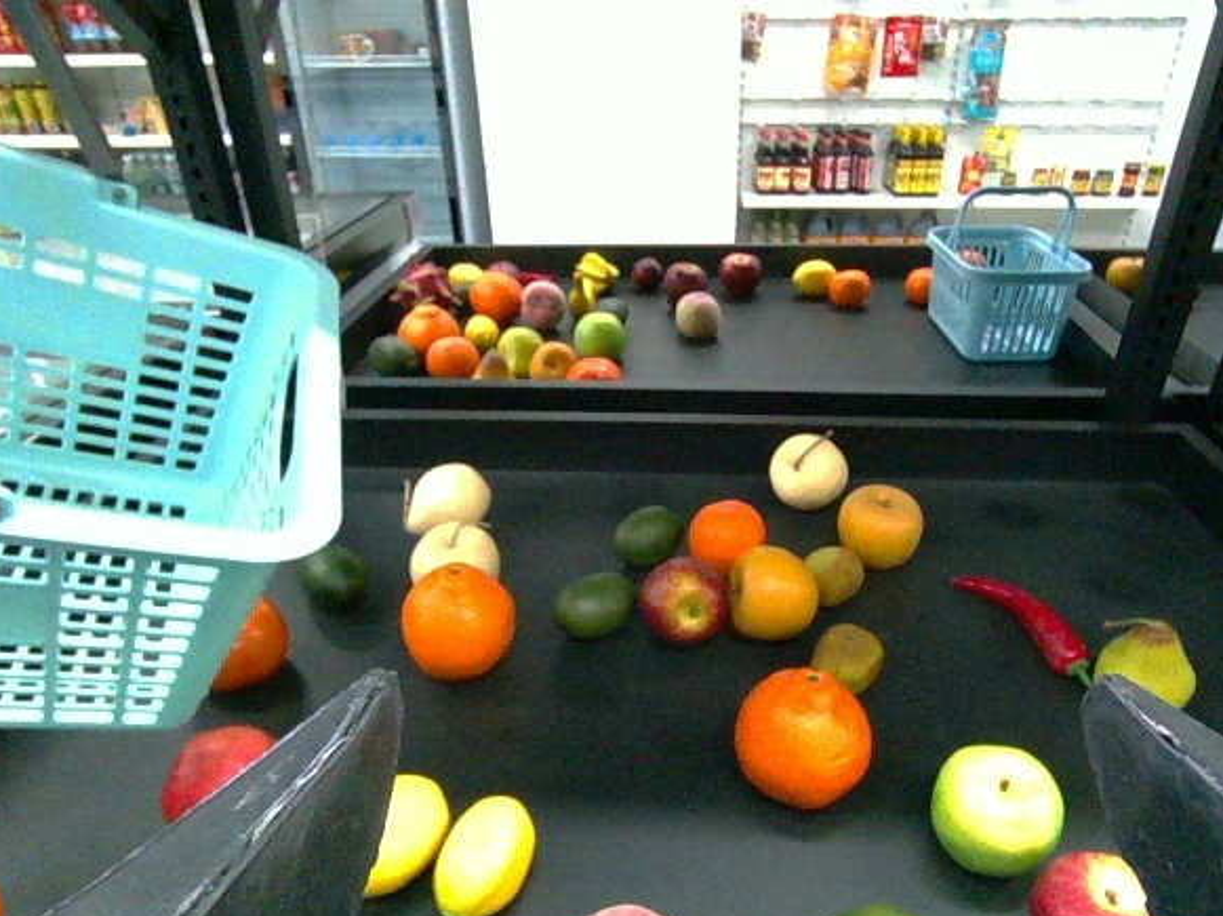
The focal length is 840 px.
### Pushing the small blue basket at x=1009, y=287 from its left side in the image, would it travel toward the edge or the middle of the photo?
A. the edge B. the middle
A. the edge

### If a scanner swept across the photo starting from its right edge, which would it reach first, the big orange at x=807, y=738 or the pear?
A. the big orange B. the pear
B. the pear

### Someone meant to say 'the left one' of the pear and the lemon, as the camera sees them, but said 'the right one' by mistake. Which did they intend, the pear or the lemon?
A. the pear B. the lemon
B. the lemon

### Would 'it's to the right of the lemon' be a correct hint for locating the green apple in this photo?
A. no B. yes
B. yes

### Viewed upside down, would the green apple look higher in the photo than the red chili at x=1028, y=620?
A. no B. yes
B. yes

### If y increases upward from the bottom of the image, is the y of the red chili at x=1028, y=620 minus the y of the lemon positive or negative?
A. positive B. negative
A. positive

